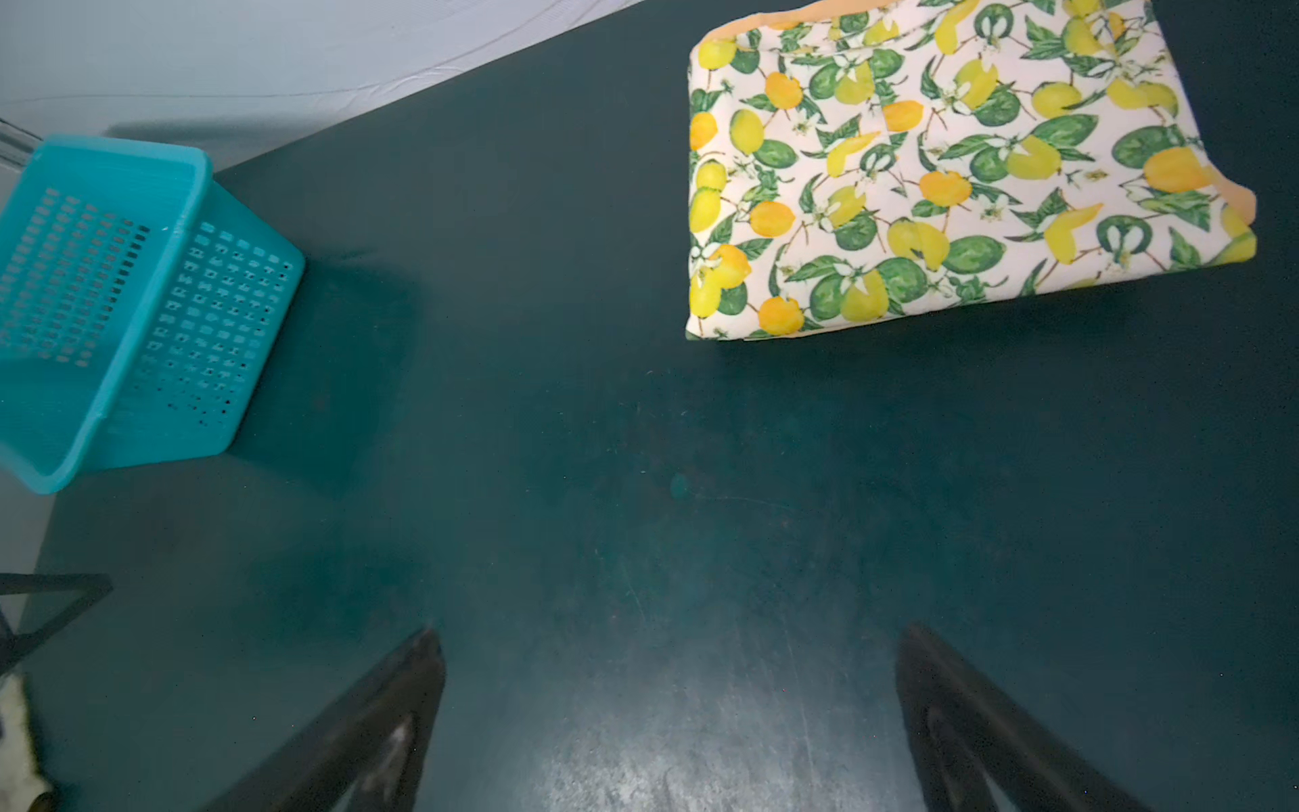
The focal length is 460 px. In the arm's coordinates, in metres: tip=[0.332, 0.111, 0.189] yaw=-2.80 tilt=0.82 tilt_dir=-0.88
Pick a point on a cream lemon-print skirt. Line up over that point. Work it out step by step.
Cream lemon-print skirt: at (936, 153)
Spot straight below the gripper: (768, 582)
Gap right in the picture ≈ 0.103 m
Gap up in the picture ≈ 0.197 m
Picture right, in the arm's axes = (cos(yaw), sin(yaw)) = (cos(-2.80), sin(-2.80)) = (-0.942, -0.335)
Picture up, in the arm's axes = (-sin(yaw), cos(yaw)) = (0.335, -0.942)
Move = gap right × picture right + gap up × picture up = 0.103 × (-0.942, -0.335) + 0.197 × (0.335, -0.942) = (-0.031, -0.220) m
Target = tip + move = (0.332, 0.111) + (-0.031, -0.220) = (0.301, -0.109) m
Distance to move = √((-0.031)² + (-0.220)²) = 0.222 m
Lined up before moving (within 0.02 m)? 0.222 ≥ 0.02, so no
